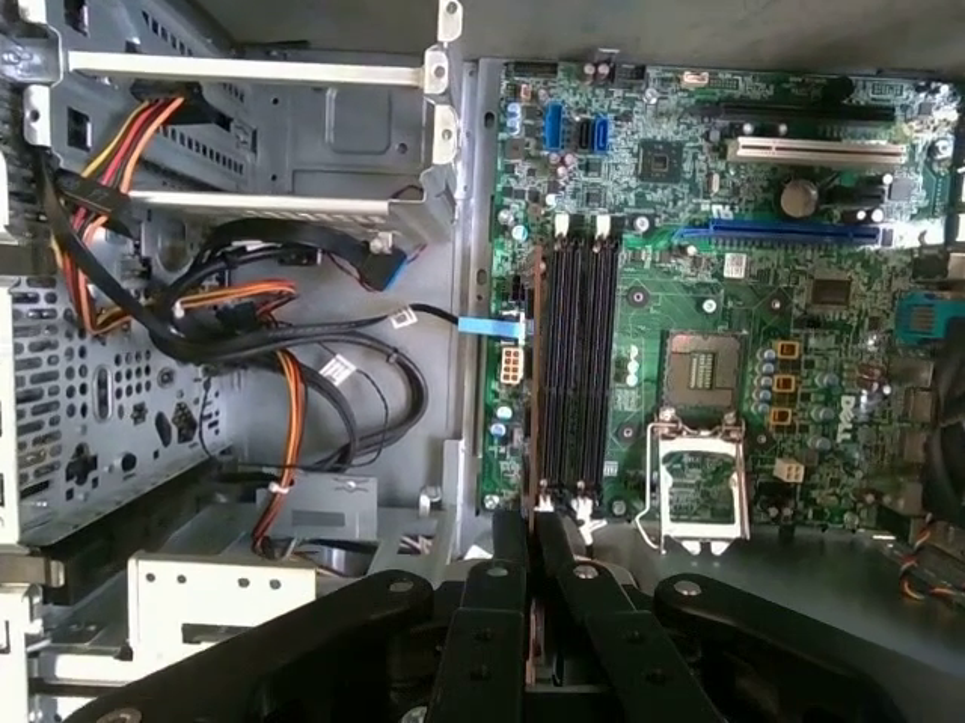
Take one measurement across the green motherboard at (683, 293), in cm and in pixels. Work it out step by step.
Actual span ≈ 22.5 cm
Endpoints: (491, 282), (901, 306)
Span in pixels = √((901 - 491)² + (306 - 282)²) = 411 px
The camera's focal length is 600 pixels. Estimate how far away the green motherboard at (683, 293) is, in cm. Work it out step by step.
Depth = focal length · actual span / span in pixels = 600 · 22.5 / 411 = 32.8 cm
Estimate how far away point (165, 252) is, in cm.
26.9
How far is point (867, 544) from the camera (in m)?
0.34
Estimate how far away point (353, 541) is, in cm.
29.8
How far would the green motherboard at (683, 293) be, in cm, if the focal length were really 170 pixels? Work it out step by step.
Depth = focal length · actual span / span in pixels = 170 · 22.5 / 411 = 9.3 cm
